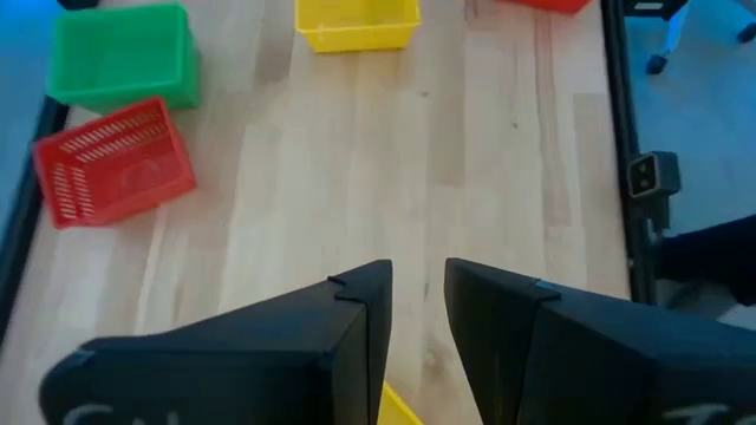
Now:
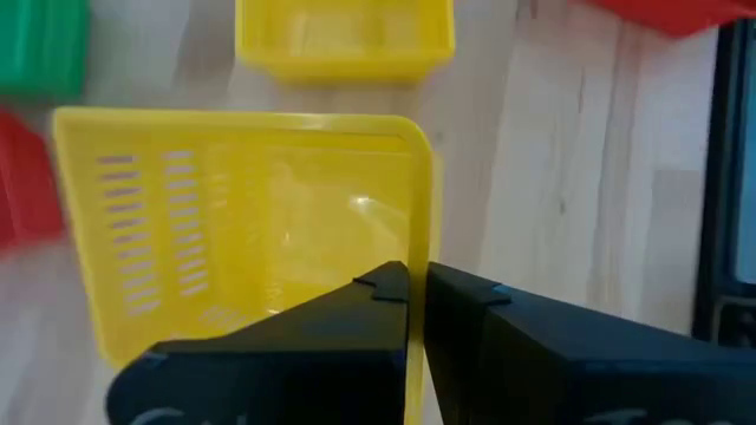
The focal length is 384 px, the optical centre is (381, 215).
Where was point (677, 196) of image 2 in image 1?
[592, 109]
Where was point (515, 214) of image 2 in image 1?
[483, 133]
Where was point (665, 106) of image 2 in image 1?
[573, 55]
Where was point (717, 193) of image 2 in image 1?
[617, 102]
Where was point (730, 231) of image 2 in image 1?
[630, 124]
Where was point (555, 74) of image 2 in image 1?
[496, 46]
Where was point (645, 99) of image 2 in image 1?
[559, 52]
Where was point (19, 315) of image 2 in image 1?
[173, 234]
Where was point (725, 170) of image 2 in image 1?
[620, 87]
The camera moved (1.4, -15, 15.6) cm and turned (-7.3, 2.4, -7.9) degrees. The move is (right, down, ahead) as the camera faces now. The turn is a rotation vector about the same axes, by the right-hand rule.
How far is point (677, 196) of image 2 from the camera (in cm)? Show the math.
Same point in image 1: (592, 109)
Lens distortion: small
Without the rotation = (592, 109) rotated by (7.3, -2.4, 7.9) degrees = (595, 88)
Shift in y = 88 − 196 = -108 px
Pixels from centre = 88 − 215 = -127 px
Depth = (focal length × move down − pixels from centre × move ahead) / shift = (384 × (-15) − (-127) × 15.6) / (-108) = (-5760 − (-1981.2)) / (-108) = -3778.8 / (-108) = 35.0 cm
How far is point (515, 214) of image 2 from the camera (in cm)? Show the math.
Same point in image 1: (483, 133)
Lens distortion: small
Without the rotation = (483, 133) rotated by (7.3, -2.4, 7.9) degrees = (483, 96)
Shift in y = 96 − 214 = -118 px
Pixels from centre = 96 − 215 = -119 px
Depth = (focal length × move down − pixels from centre × move ahead) / shift = (384 × (-15) − (-119) × 15.6) / (-118) = (-5760 − (-1856.4)) / (-118) = -3903.6 / (-118) = 33.1 cm
